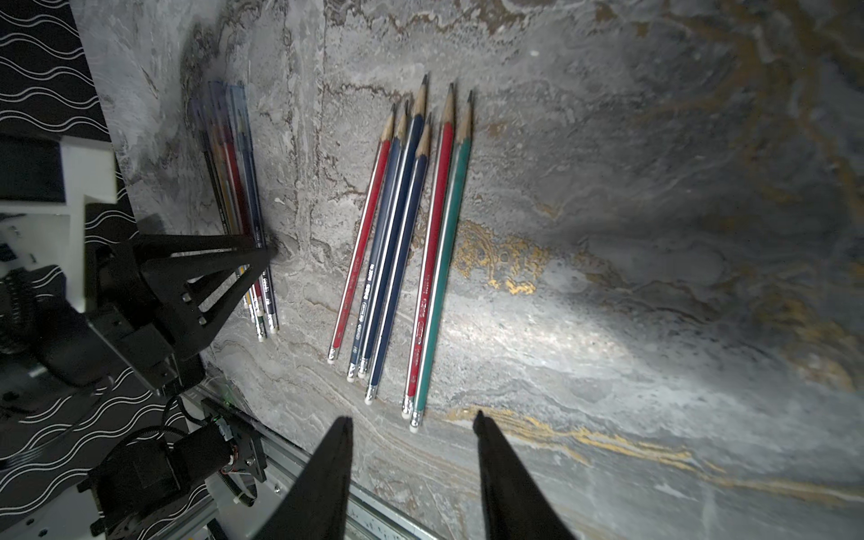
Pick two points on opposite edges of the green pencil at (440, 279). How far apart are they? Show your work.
Actual span ~ 18.6 cm
Opposite edges: (415, 432), (471, 92)
Span in the image = sqrt((471 - 415)**2 + (432 - 92)**2) = 345 px
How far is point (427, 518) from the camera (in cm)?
21.4
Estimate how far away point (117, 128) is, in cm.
50.6
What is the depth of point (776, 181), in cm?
8.6
